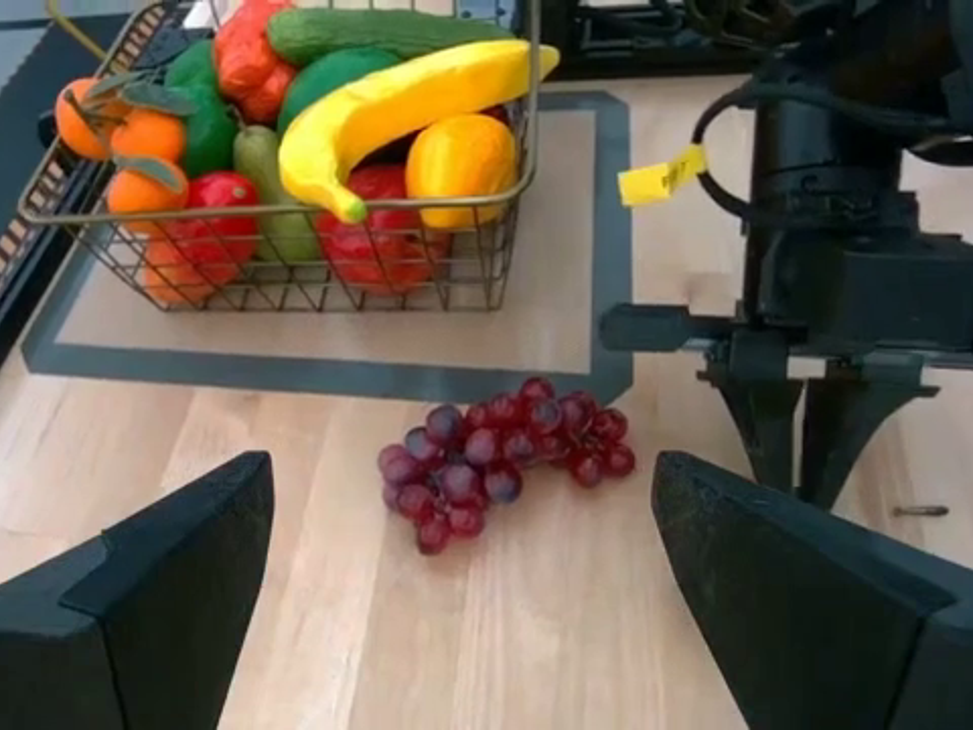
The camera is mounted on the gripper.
Question: Give the depth of the basket at x=440, y=272 relative to the camera. No need to be exact.
Answer: 17 inches

Question: From the wrist camera, does the banana at x=463, y=80 show up left or right of the gripper?
Answer: Right

Question: What does the arm have to do, in the gripper's frame, to bring its fingertips to the cucumber at x=323, y=33? No need to be exact.
Answer: 2 inches to the left; 4 inches up; 13 inches forward

Question: By how much should the gripper move forward to bring its tips level with the banana at x=463, y=80? No need to be exact.
Answer: 12 inches

